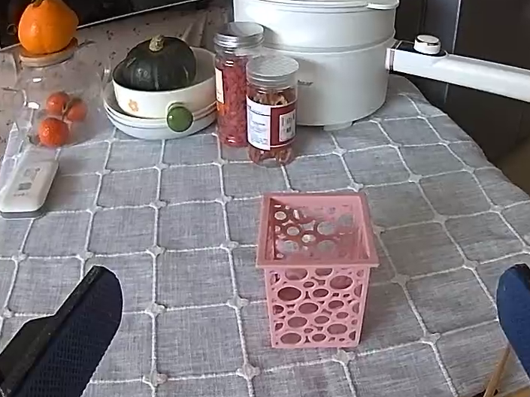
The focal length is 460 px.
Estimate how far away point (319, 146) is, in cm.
58.5
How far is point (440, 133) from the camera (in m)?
0.62
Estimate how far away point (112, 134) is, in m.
0.59
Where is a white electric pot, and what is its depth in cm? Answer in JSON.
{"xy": [326, 16], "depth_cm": 52.6}
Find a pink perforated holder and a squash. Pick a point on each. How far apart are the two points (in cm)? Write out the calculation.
Pink perforated holder: pixel (310, 261), depth ≈ 29.0 cm
Squash: pixel (155, 64), depth ≈ 56.6 cm
Offset in the image plane ≈ 26.7 cm
Depth offset = 56.6 − 29.0 = 27.6 cm
Total distance = √(offset in the image plane² + depth offset²) = √(26.7² + 27.6²) = 38.4 cm
